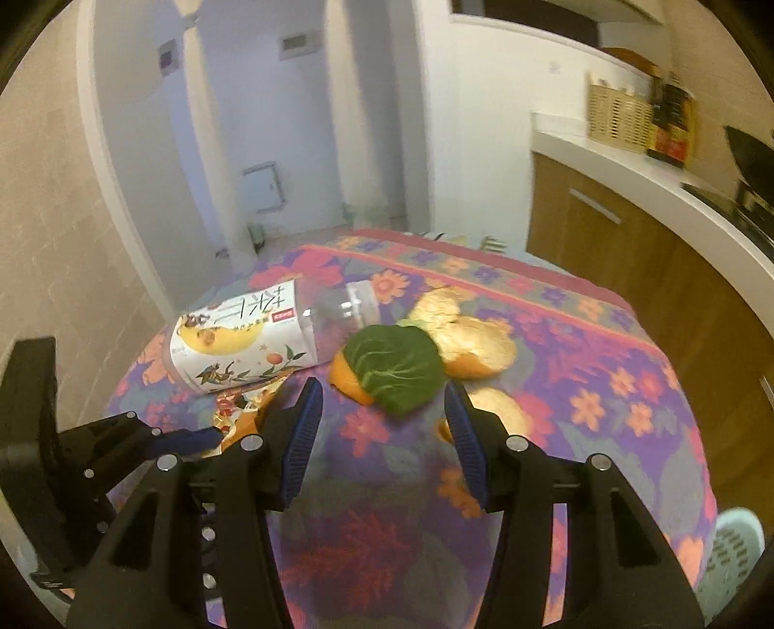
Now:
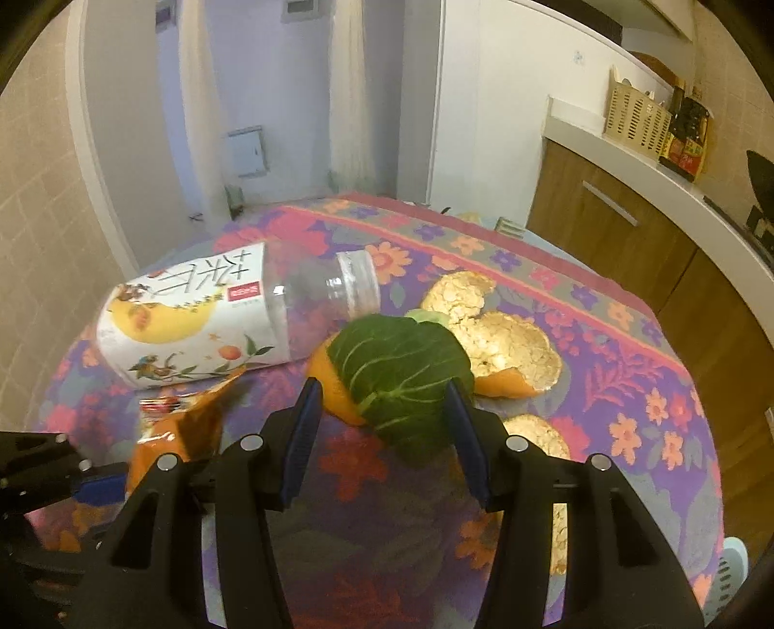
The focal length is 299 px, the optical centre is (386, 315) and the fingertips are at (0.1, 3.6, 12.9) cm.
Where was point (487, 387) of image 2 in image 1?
[455, 369]
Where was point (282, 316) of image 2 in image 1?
[310, 331]
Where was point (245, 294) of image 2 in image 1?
[284, 317]
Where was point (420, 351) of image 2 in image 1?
[405, 346]
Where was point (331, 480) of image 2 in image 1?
[348, 443]
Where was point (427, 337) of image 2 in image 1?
[408, 336]
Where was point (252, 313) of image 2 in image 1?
[289, 330]
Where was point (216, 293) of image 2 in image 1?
[263, 317]
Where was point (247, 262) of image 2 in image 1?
[283, 294]
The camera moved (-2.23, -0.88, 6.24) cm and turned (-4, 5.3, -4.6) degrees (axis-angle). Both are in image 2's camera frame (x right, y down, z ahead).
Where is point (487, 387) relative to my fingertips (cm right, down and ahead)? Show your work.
Match in image 1: (455, 369)
Lens distortion: small
With the camera's turn undone = (455, 369) rotated by (4, -5.3, 4.6) degrees = (422, 351)
Parallax in x = 422 − 487 = -65 px
Pixels from centre = 422 − 386 = 36 px
Depth = (focal length × move right − pixels from centre × move ahead) ÷ parallax = (299 × (-2.23) − 36 × 6.24) ÷ (-65) = (-666.77 − 224.64) ÷ (-65) = -891.41 ÷ (-65) = 13.7 cm
Right of the camera ≈ 4.9 cm
Down from the camera ≈ 3.5 cm
Offset = (right, down, depth) − fingertips = (4.9, 3.5, 13.7) − (0.1, 3.6, 12.9) = (4.8, -0.1, 0.8) cm
Would the fingertips close on that exact spot? maybe
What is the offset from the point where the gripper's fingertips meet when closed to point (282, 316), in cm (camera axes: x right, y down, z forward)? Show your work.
Match in image 1: (310, 331)
Lens distortion: small
With the camera's turn undone = (310, 331) rotated by (4, -5.3, 4.6) degrees = (280, 303)
Parallax in y = 303 − 316 = -13 px
Pixels from centre = 303 − 315 = -12 px
Depth = (focal length × move down − pixels from centre × move ahead) ÷ parallax = (299 × (-0.88) − (-12) × 6.24) ÷ (-13) = (-263.12 − (-74.88)) ÷ (-13) = -188.24 ÷ (-13) = 14.5 cm
Right of the camera ≈ -5.3 cm
Down from the camera ≈ 0.1 cm
Offset = (right, down, depth) − fingertips = (-5.3, 0.1, 14.5) − (0.1, 3.6, 12.9) = (-5.4, -3.5, 1.6) cm
Would the fingertips close on that exact spot? no
